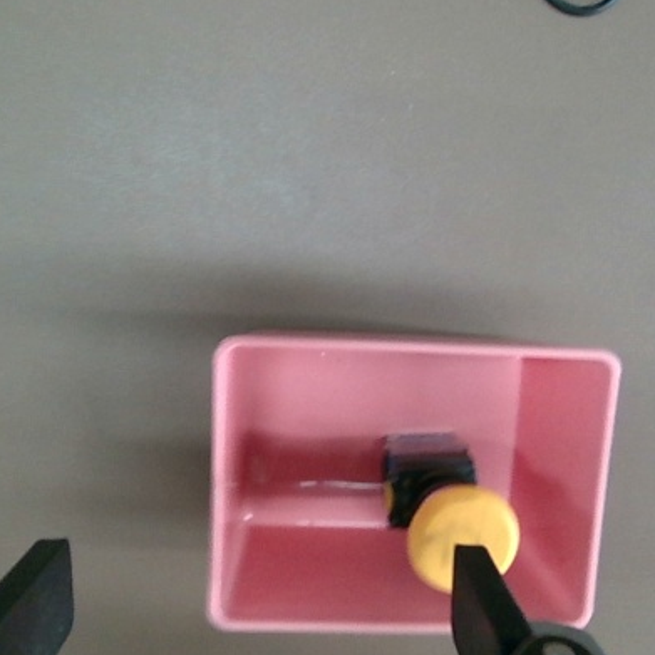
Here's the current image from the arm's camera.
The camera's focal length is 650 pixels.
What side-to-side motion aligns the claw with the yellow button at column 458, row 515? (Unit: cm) About 6.2 centimetres right, I think.
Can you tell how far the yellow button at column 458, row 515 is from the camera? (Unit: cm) 22.2 centimetres.
